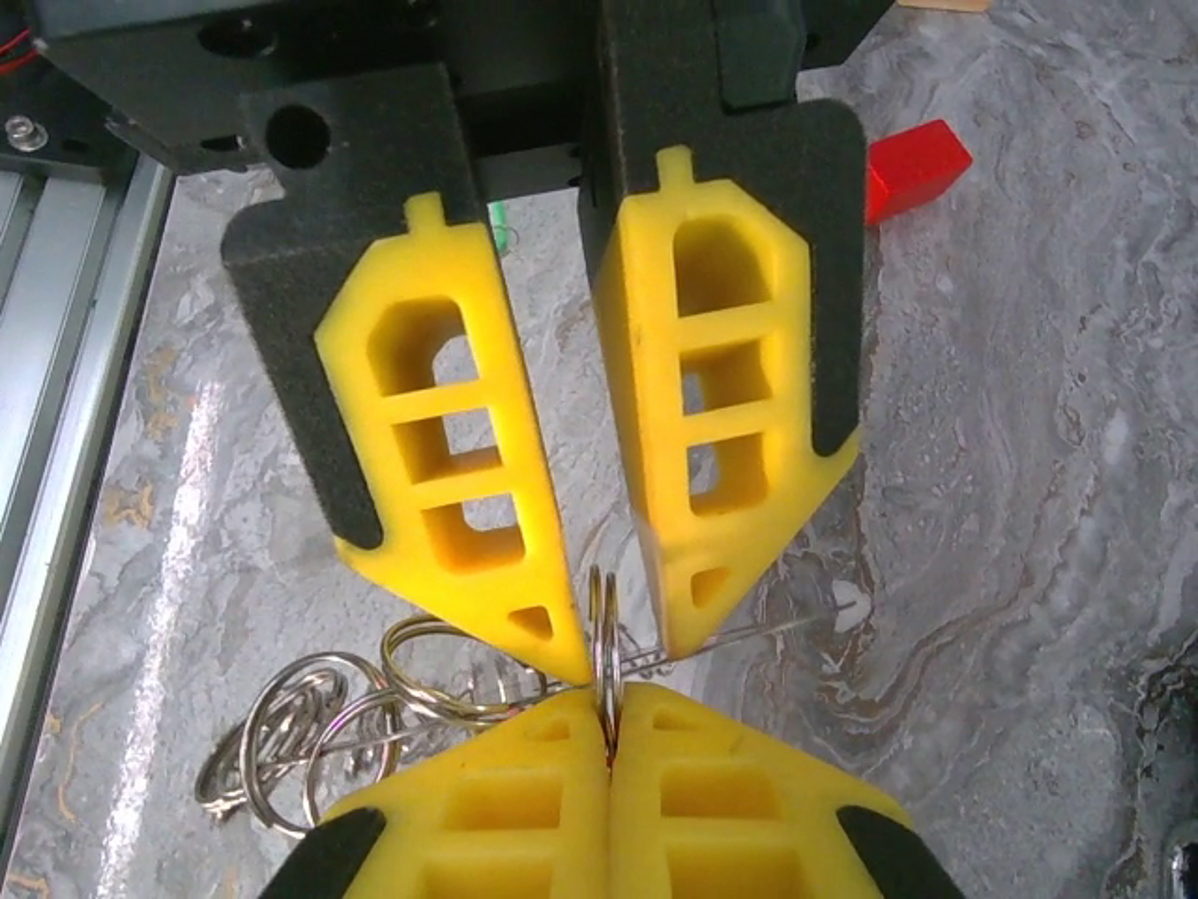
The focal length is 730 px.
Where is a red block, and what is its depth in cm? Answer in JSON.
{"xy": [918, 163], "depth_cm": 35.6}
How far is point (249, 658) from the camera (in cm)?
25.3
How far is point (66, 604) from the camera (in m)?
0.25
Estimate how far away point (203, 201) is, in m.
0.30
